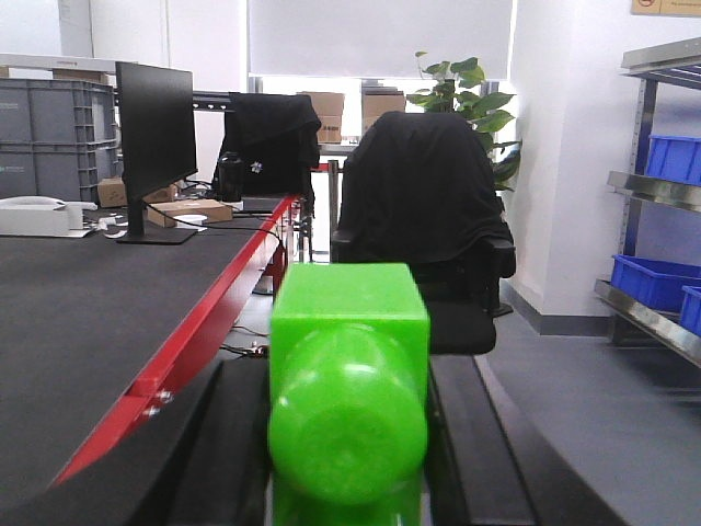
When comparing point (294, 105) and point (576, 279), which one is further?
point (576, 279)

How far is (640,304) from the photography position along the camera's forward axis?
2349 millimetres

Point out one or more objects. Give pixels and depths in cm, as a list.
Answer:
- bright green block [349, 313]: 9.6 cm
- monitor [157, 126]: 143.5 cm

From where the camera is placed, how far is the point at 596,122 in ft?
8.63

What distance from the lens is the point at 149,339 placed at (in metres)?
0.87

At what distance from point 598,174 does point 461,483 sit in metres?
2.92

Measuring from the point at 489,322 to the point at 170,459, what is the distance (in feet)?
6.11

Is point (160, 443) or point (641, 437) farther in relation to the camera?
point (641, 437)

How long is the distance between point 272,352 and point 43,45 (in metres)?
3.37

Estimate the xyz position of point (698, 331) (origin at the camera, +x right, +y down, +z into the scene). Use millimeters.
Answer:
(1343, 347, 2028)

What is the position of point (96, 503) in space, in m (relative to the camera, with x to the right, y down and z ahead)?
(-0.030, 0.034, 0.069)

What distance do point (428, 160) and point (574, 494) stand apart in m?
2.08

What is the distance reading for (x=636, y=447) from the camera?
193.9cm

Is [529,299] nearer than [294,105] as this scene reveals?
No

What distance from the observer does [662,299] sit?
2285mm

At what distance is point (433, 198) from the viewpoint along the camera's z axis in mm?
2087

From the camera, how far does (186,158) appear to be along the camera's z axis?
168.8cm

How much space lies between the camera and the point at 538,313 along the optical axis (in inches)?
113.33
